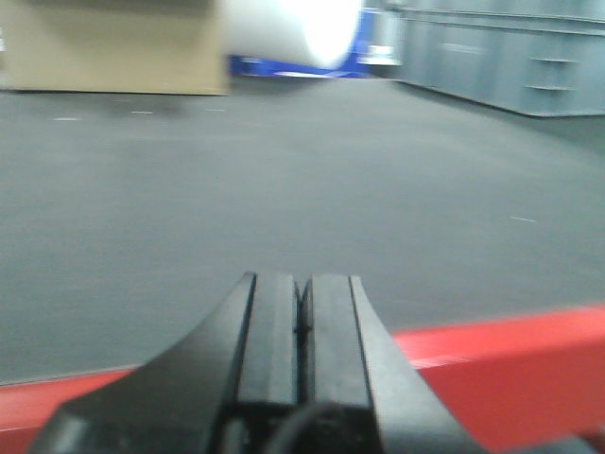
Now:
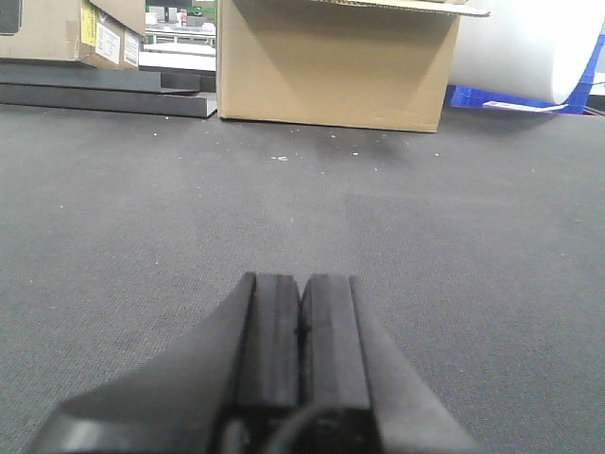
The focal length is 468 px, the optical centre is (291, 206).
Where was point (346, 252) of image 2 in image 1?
[119, 178]
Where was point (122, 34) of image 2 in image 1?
out of view
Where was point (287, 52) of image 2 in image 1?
[70, 24]
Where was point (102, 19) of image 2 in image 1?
out of view
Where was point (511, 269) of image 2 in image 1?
[250, 175]
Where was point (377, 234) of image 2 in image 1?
[150, 164]
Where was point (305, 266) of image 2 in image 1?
[80, 189]
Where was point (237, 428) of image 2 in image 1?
on the gripper
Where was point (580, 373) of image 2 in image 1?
[272, 221]
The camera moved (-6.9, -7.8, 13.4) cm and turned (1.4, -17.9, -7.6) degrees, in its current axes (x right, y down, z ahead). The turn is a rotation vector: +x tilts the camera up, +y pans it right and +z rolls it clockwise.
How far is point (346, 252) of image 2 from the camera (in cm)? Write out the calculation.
In image 1: (119, 178)
Lens distortion: small
With the camera's turn undone = (119, 178) rotated by (-1.4, 17.9, 7.6) degrees = (276, 179)
Parallax in y = 179 - 252 = -73 px
Pixels from centre = 179 - 206 = -27 px
Depth = (focal length * move down - pixels from centre * move ahead) / parallax = (468 * (-7.8) - (-27) * 13.4) / (-73) = (-3650.4 - (-361.8)) / (-73) = -3288.6 / (-73) = 45.0 cm
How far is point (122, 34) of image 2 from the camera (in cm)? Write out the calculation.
In image 1: out of view, so can't triangulate
Depth by eye ~ 98.6 cm
